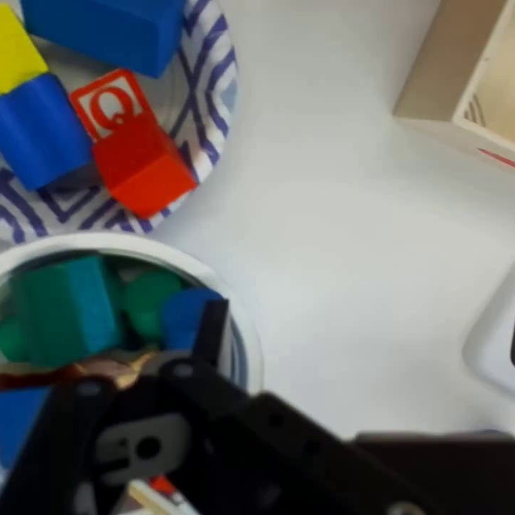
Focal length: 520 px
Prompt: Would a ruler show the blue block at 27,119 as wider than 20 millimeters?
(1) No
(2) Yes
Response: (2) Yes

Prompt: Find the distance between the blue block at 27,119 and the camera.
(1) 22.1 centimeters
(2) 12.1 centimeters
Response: (1) 22.1 centimeters

